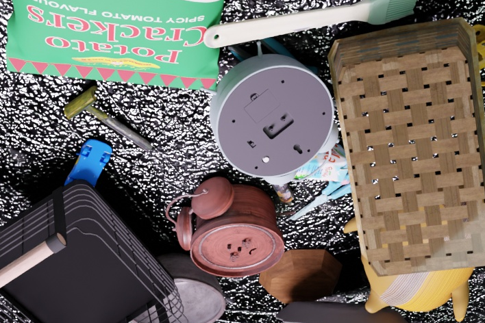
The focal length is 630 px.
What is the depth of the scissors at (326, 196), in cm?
82.8
